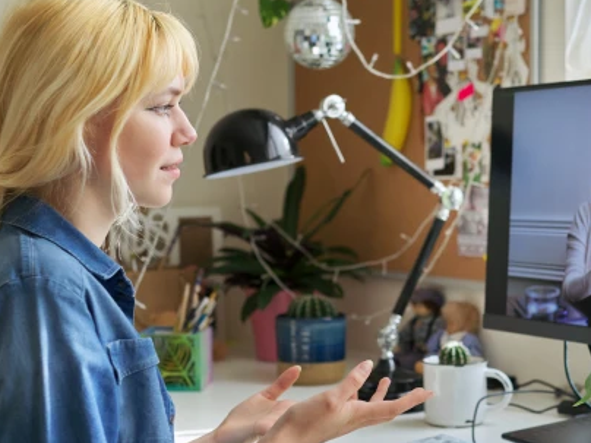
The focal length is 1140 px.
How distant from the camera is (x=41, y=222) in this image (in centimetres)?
102

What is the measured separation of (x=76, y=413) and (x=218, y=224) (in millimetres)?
1394

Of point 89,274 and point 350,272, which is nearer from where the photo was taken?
point 89,274

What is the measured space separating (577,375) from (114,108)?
1030 millimetres

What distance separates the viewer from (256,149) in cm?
171

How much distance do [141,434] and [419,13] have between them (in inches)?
50.0

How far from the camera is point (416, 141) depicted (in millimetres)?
2101

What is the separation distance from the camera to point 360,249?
2.33m

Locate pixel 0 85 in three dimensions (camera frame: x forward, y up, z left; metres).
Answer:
(1.06, 0.12, 0.26)

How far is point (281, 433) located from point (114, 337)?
193mm

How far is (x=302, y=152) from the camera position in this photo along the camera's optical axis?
8.25 ft

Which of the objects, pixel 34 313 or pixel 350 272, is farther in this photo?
pixel 350 272

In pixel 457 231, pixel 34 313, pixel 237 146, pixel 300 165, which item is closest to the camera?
pixel 34 313

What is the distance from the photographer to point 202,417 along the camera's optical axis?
68.1 inches

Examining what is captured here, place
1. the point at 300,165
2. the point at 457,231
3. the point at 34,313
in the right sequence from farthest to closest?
the point at 300,165
the point at 457,231
the point at 34,313

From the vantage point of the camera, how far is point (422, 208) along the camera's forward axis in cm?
214

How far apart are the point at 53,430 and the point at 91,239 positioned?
0.25m

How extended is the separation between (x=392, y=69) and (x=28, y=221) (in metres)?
1.26

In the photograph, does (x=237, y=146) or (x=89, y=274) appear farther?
(x=237, y=146)

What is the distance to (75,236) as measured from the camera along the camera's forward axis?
1036mm

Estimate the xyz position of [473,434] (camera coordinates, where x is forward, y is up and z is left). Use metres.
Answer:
(1.50, -0.29, -0.24)

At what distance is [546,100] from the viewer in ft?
4.96

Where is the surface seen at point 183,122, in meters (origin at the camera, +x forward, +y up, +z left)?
(1.16, 0.10, 0.11)
